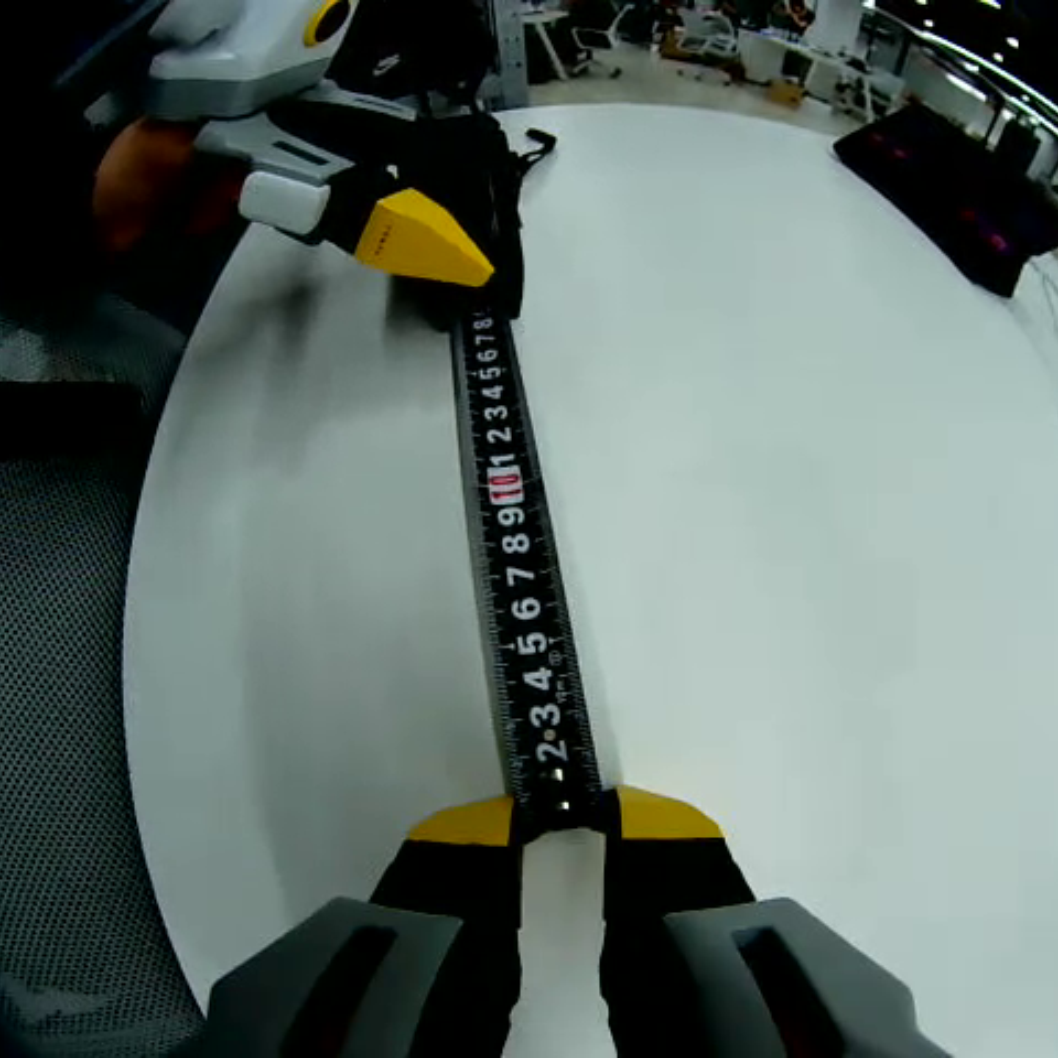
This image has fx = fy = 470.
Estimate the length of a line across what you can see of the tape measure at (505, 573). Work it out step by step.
Physical span ≈ 2.2 cm
Endpoints: (477, 579), (557, 564)
Span in pixels = √((557 - 477)² + (579 - 564)²) = 81 px
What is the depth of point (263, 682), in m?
0.137
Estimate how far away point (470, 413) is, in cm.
14.9
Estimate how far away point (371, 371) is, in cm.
17.8
